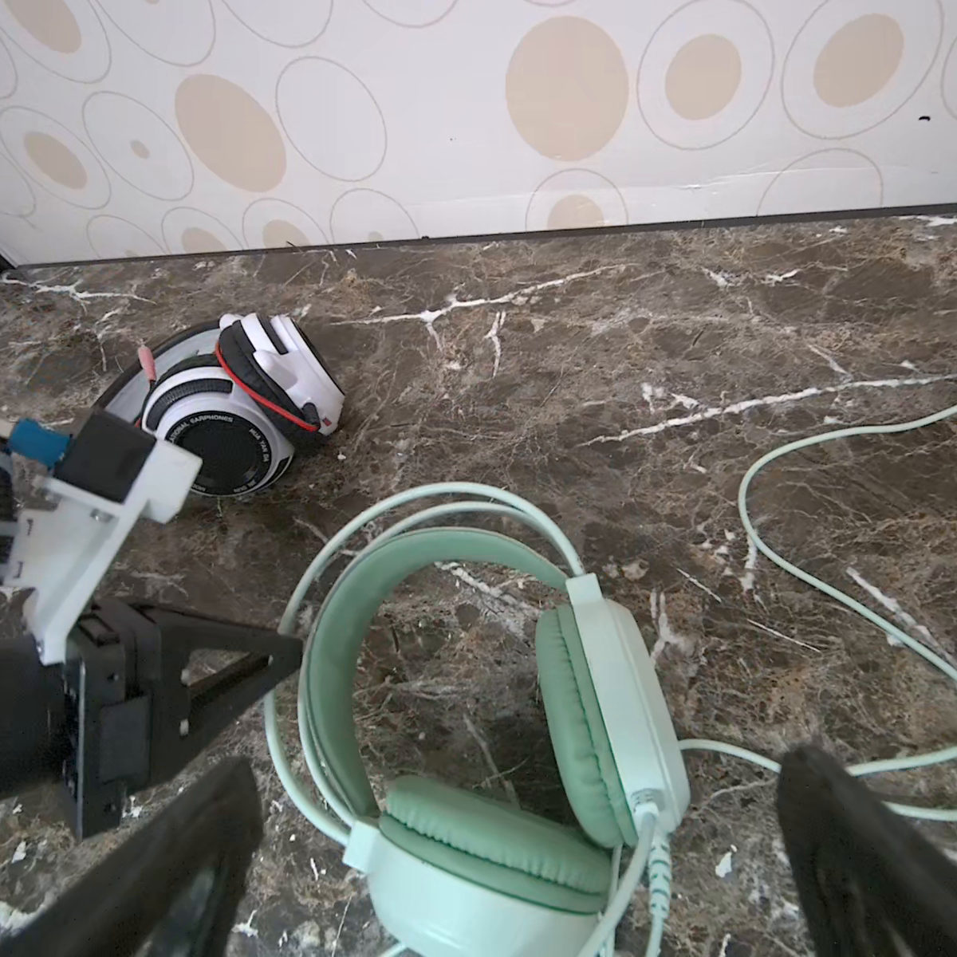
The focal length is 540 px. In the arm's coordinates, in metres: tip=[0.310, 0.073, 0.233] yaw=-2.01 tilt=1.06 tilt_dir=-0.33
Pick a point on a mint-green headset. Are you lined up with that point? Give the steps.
Mint-green headset: at (494, 882)
Spot straight below the gripper: (582, 812)
Gap right in the image ≈ -0.034 m
Gap up in the image ≈ -0.019 m
Image right, in the arm's axes = (cos(yaw), sin(yaw)) = (cos(-2.01), sin(-2.01)) = (-0.425, -0.905)
Image up, in the arm's axes = (-sin(yaw), cos(yaw)) = (0.905, -0.425)
Move = gap right * image right + gap up * image up = -0.034 * (-0.425, -0.905) + (-0.019) * (0.905, -0.425) = (-0.003, 0.039) m
Target = tip + move = (0.310, 0.073) + (-0.003, 0.039) = (0.307, 0.112) m
Distance to move = sqrt((-0.003)^2 + 0.039^2) = 0.039 m
Lined up (within 0.02 m)? 0.039 >= 0.02, so no
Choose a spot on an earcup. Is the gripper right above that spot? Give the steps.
Earcup: at (579, 735)
Spot straight below the gripper: (582, 812)
Gap right in the image ≈ 0.001 m
Gap up in the image ≈ 0.025 m
Image right, in the arm's axes = (cos(yaw), sin(yaw)) = (cos(-2.01), sin(-2.01)) = (-0.425, -0.905)
Image up, in the arm's axes = (-sin(yaw), cos(yaw)) = (0.905, -0.425)
Move = gap right * image right + gap up * image up = 0.001 * (-0.425, -0.905) + 0.025 * (0.905, -0.425) = (0.022, -0.012) m
Target = tip + move = (0.310, 0.073) + (0.022, -0.012) = (0.332, 0.061) m
Distance to move = sqrt(0.022^2 + (-0.012)^2) = 0.025 m
Lined up (within 0.02 m)? 0.025 >= 0.02, so no
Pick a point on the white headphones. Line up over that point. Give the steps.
White headphones: at (244, 396)
Spot straight below the gripper: (582, 812)
Gap right in the image ≈ -0.217 m
Gap up in the image ≈ 0.235 m
Image right, in the arm's axes = (cos(yaw), sin(yaw)) = (cos(-2.01), sin(-2.01)) = (-0.425, -0.905)
Image up, in the arm's axes = (-sin(yaw), cos(yaw)) = (0.905, -0.425)
Move = gap right * image right + gap up * image up = -0.217 * (-0.425, -0.905) + 0.235 * (0.905, -0.425) = (0.305, 0.097) m
Target = tip + move = (0.310, 0.073) + (0.305, 0.097) = (0.615, 0.170) m
Distance to move = sqrt(0.305^2 + 0.097^2) = 0.320 m
Lined up before moving (within 0.02 m)? 0.320 >= 0.02, so no
